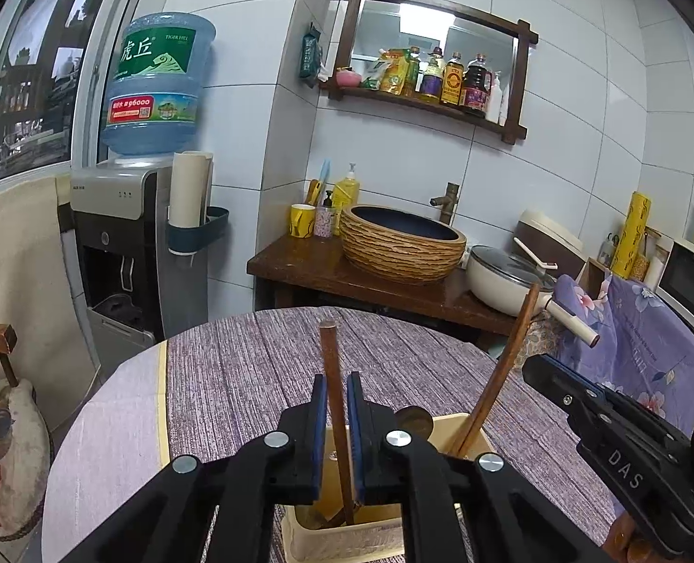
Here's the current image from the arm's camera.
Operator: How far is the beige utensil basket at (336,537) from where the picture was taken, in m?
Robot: 0.115
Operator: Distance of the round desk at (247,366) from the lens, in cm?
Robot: 40.9
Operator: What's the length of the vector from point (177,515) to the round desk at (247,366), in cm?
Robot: 39.2
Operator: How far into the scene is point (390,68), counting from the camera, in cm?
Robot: 83.7
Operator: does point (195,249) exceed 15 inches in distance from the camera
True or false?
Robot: True.
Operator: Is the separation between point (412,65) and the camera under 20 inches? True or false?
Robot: False.
